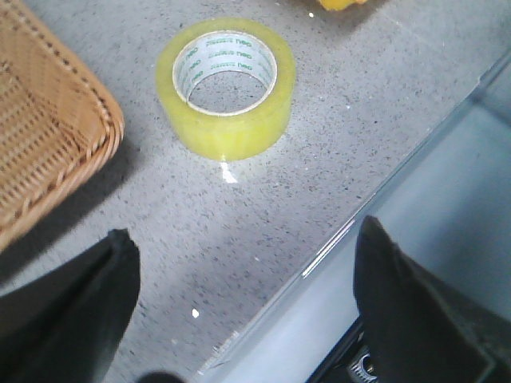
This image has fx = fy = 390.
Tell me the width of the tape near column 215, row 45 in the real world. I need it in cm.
about 10.3 cm
